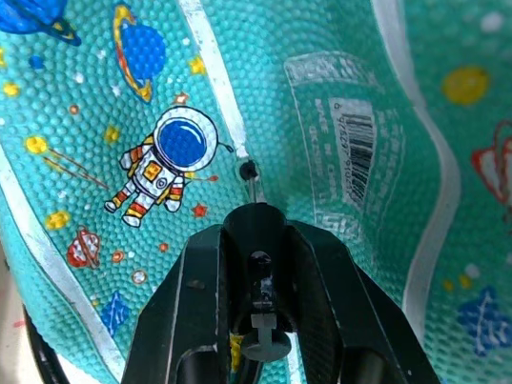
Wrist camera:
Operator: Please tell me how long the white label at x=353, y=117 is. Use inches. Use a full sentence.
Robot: The actual length of the white label at x=353, y=117 is close to 1.0 in.
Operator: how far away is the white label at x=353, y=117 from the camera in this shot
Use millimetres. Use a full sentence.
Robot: The distance from the camera to the white label at x=353, y=117 is 91 mm.
